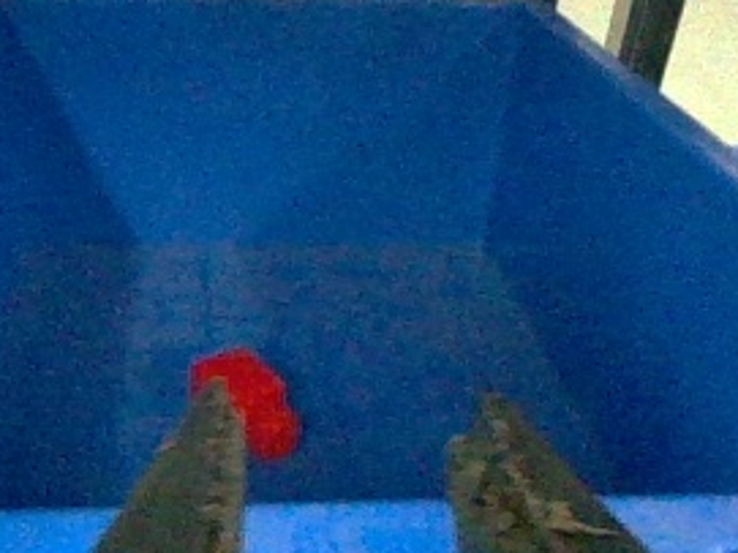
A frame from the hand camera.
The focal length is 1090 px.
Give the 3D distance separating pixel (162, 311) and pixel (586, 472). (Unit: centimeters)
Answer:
25.5 centimeters
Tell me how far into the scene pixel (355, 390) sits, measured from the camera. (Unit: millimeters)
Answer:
594 millimeters
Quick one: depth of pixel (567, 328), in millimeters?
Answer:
606 millimeters
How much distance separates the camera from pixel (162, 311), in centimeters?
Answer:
64.2 centimeters
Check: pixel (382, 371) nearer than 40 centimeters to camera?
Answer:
No
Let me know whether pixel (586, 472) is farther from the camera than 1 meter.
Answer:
No
